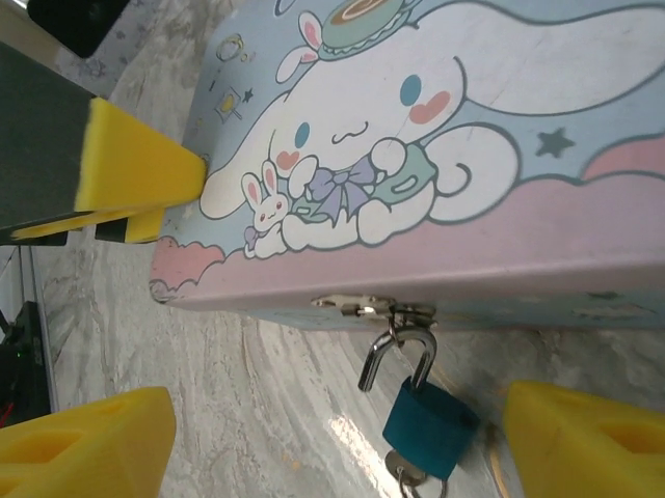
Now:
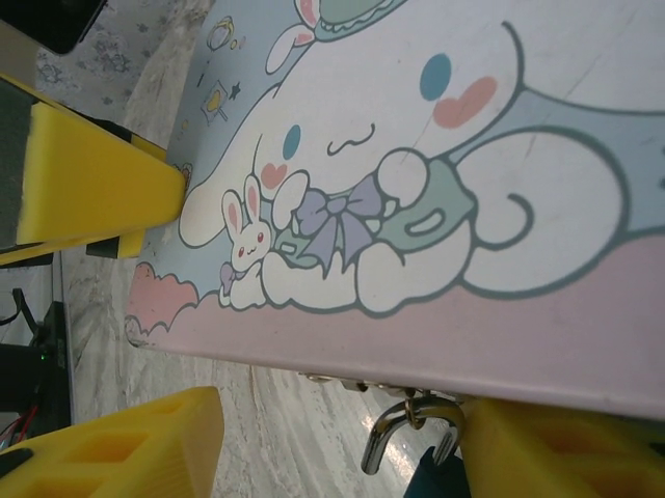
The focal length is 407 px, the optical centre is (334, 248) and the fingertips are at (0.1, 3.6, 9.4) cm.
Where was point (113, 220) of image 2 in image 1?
[151, 195]
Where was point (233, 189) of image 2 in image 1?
[251, 172]
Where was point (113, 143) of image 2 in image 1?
[151, 132]
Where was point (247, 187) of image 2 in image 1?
[265, 169]
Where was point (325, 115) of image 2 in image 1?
[330, 114]
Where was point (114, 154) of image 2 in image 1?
[152, 141]
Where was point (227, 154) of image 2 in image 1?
[243, 145]
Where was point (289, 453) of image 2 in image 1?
[281, 409]
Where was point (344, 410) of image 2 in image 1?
[330, 366]
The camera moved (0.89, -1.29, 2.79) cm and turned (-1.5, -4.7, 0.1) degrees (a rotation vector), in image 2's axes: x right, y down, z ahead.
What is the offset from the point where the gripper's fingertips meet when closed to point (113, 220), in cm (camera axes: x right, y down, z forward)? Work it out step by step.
Same point in image 1: (151, 195)
Lens distortion: small
With the camera's turn undone = (151, 195) rotated by (1.5, 4.7, -0.1) degrees = (189, 186)
Disparity in x = 189 - 113 = 76 px
Pixels from centre = 189 - 334 = -145 px
Depth = (focal length × move right - pixels from centre × move ahead) / disparity = (407 × 0.89 - (-145) × 2.79) / 76 = (362.23 - (-404.55)) / 76 = 766.78 / 76 = 10.1 cm
Right of the camera = (x - centre x) × depth / focal length = (113 - 334) × 10.1 / 407 = -5.5 cm
Down from the camera = (y - centre y) × depth / focal length = (220 - 248) × 10.1 / 407 = -0.7 cm
Offset = (right, down, depth) - fingertips = (-5.5, -0.7, 10.1) - (0.1, 3.6, 9.4) = (-5.6, -4.3, 0.7) cm
Would closing now pinch that exact spot? no
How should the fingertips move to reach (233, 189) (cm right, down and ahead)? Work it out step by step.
Same point in image 1: (251, 172)
Lens distortion: small
With the camera's turn undone = (251, 172) rotated by (1.5, 4.7, -0.1) degrees = (285, 162)
Disparity in x = 285 - 233 = 52 px
Pixels from centre = 285 - 334 = -49 px
Depth = (focal length × move right - pixels from centre × move ahead) / disparity = (407 × 0.89 - (-49) × 2.79) / 52 = (362.23 - (-136.71)) / 52 = 498.94 / 52 = 9.6 cm
Right of the camera = (x - centre x) × depth / focal length = (233 - 334) × 9.6 / 407 = -2.4 cm
Down from the camera = (y - centre y) × depth / focal length = (189 - 248) × 9.6 / 407 = -1.4 cm
Offset = (right, down, depth) - fingertips = (-2.4, -1.4, 9.6) - (0.1, 3.6, 9.4) = (-2.5, -5.0, 0.2) cm
Would closing now pinch that exact spot? no
